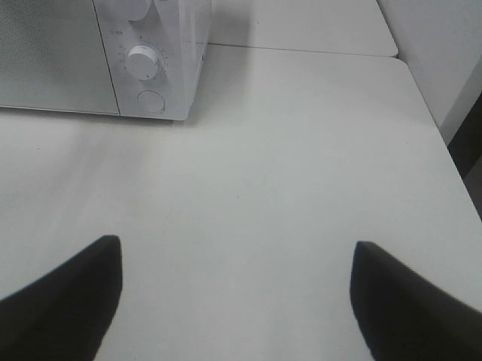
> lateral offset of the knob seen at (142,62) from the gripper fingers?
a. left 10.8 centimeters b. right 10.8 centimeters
a
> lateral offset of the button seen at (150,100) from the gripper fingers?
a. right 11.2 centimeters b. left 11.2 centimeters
b
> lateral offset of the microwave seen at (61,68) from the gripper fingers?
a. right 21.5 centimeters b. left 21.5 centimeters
b
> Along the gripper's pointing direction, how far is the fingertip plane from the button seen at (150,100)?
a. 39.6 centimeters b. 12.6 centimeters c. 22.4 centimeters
a
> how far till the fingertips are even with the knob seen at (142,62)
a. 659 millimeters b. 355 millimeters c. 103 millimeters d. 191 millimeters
b
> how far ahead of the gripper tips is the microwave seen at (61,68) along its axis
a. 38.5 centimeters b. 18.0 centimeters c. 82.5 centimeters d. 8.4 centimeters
a
